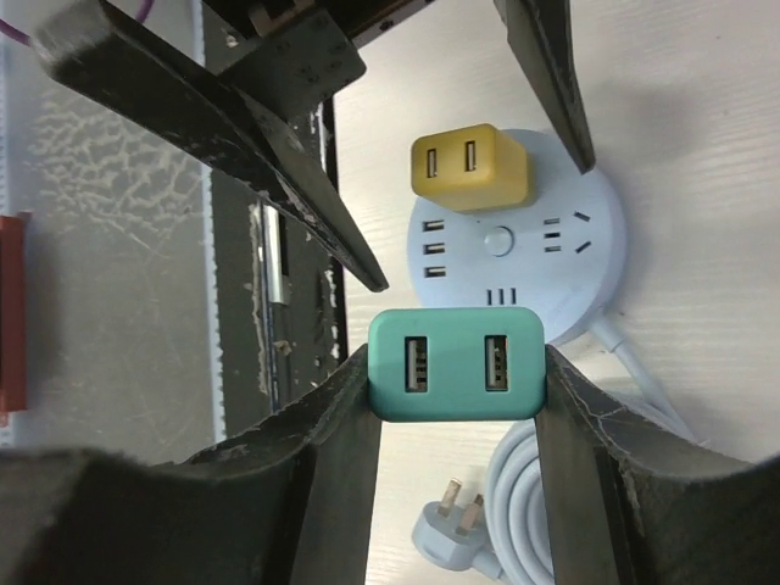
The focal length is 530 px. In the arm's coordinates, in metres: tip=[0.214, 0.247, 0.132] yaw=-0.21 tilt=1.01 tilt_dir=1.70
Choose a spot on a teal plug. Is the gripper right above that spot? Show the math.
Teal plug: at (453, 358)
Spot straight below the gripper: (579, 337)
Gap right in the picture: about 0.014 m (measured parallel to the ground, though from here the point appears left of the landing spot)
Gap up in the picture: about 0.001 m
Picture right, in the arm's axes = (cos(yaw), sin(yaw)) = (cos(-0.21), sin(-0.21)) = (0.978, -0.208)
Picture up, in the arm's axes = (-sin(yaw), cos(yaw)) = (0.208, 0.978)
Move = gap right * picture right + gap up * picture up = 0.014 * (0.978, -0.208) + 0.001 * (0.208, 0.978) = (0.014, -0.002) m
Goal = tip + move = (0.214, 0.247) + (0.014, -0.002) = (0.228, 0.245) m
Distance to move = sqrt(0.014^2 + (-0.002)^2) = 0.014 m
Lined up (within 0.02 m)? 0.014 < 0.02, so yes
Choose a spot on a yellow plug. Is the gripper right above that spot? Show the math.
Yellow plug: at (472, 173)
Spot straight below the gripper: (579, 337)
Gap right in the picture: about -0.022 m
Gap up in the picture: about 0.066 m
Picture right, in the arm's axes = (cos(yaw), sin(yaw)) = (cos(-0.21), sin(-0.21)) = (0.978, -0.208)
Picture up, in the arm's axes = (-sin(yaw), cos(yaw)) = (0.208, 0.978)
Move = gap right * picture right + gap up * picture up = -0.022 * (0.978, -0.208) + 0.066 * (0.208, 0.978) = (-0.008, 0.069) m
Goal = tip + move = (0.214, 0.247) + (-0.008, 0.069) = (0.206, 0.316) m
Distance to move = sqrt((-0.008)^2 + 0.069^2) = 0.069 m
Lined up (within 0.02 m)? 0.069 >= 0.02, so no
